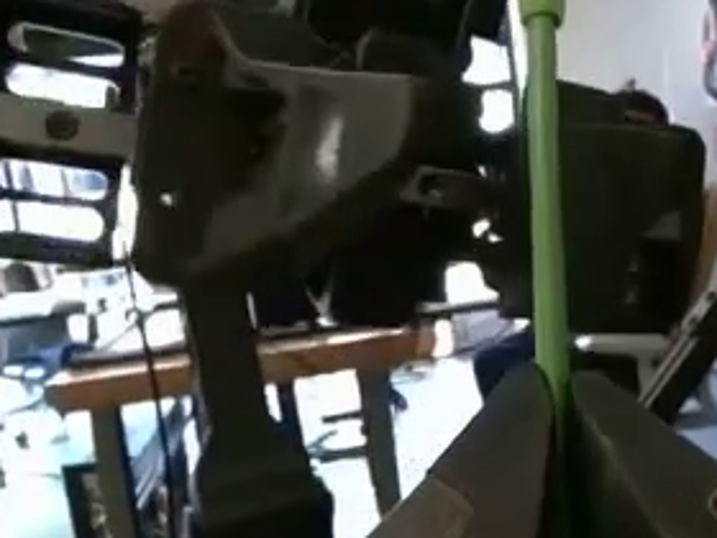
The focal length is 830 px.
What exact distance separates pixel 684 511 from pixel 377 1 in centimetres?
17.4

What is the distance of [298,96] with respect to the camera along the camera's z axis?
162 millimetres

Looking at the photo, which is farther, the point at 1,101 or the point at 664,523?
the point at 1,101

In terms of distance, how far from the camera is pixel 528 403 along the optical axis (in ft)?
0.297

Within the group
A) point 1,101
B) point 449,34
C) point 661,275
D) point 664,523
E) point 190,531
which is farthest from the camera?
point 190,531

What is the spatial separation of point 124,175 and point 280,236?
0.158 feet

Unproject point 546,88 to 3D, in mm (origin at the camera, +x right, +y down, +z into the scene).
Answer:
(26, -25, 112)

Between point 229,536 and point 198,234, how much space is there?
37.3 centimetres

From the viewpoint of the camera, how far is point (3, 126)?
0.180m

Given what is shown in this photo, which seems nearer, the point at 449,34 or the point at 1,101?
the point at 1,101

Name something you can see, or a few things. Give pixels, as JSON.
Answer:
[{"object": "slender stem", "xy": [546, 262]}]

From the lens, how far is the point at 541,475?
0.074m

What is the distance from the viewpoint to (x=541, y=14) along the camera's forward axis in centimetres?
11.4

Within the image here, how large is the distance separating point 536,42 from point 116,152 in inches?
4.12

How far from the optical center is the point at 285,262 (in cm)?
15.7

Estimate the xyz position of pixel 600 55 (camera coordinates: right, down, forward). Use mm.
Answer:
(1333, -1178, 4416)

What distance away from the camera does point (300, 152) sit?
0.518 ft

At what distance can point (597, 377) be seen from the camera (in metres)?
0.099
